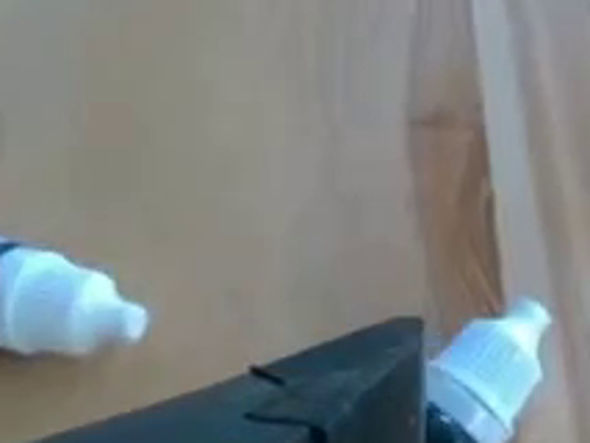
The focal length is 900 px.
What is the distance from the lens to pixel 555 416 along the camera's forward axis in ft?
0.471

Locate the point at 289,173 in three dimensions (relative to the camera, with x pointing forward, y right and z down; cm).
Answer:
(18.2, 0.0, -1.0)

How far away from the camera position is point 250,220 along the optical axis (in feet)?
0.584

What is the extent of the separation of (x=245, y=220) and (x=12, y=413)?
0.173ft

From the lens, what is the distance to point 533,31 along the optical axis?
0.620ft

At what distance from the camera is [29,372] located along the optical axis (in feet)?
0.560

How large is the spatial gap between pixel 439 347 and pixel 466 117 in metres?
0.051

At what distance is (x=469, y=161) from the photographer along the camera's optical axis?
174mm

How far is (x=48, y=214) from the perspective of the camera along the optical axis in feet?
0.622

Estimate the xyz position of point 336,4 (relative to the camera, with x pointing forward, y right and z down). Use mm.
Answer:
(206, 10, -50)

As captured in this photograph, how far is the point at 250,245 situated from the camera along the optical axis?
0.574 feet

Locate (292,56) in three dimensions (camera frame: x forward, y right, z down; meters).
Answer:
(0.199, 0.000, -0.036)

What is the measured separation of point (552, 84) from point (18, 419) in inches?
4.67

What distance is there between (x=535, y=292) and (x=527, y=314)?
0.55 inches

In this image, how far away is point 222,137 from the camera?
19.1 centimetres

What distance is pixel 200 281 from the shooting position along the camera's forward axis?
17.3 cm

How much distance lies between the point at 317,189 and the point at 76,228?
0.048 meters

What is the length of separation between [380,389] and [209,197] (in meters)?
0.104
